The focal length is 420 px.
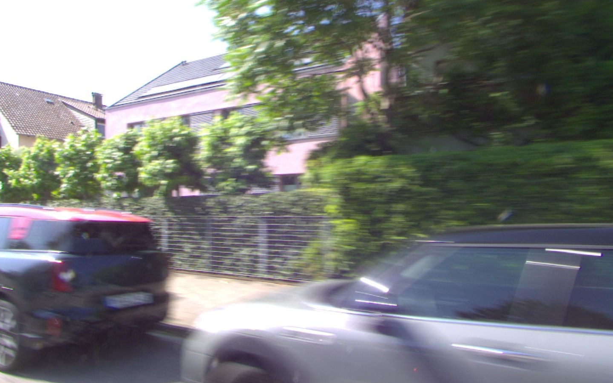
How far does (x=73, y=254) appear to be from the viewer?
3.90 metres

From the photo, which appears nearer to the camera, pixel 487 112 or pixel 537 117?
pixel 537 117

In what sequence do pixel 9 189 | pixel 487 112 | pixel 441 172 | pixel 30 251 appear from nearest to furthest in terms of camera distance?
pixel 30 251, pixel 441 172, pixel 487 112, pixel 9 189

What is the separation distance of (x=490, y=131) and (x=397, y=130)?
8.07 ft

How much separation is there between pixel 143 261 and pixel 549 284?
3789 mm

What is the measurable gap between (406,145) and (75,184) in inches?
383

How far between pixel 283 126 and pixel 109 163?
5.32 metres

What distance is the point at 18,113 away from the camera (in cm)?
2962

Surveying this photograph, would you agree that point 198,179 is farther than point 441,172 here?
Yes

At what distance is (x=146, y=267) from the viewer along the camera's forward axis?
14.5 ft

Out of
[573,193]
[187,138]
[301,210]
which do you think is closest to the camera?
[573,193]

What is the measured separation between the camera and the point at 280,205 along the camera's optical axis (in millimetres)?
8408

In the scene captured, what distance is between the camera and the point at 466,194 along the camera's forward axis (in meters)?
6.49

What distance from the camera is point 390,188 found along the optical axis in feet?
22.9

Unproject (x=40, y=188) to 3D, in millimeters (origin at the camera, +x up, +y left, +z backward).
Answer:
(123, 8830, -13267)

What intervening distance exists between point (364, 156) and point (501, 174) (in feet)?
10.8

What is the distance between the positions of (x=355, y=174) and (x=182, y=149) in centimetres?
480

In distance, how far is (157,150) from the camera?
9.91 metres

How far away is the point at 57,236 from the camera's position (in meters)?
4.06

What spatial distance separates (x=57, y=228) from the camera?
3994mm

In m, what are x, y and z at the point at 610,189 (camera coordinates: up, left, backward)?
(0.02, -3.94, -5.75)

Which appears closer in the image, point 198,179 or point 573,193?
point 573,193

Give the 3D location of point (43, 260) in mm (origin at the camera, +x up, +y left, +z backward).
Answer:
(-629, 2499, -3767)
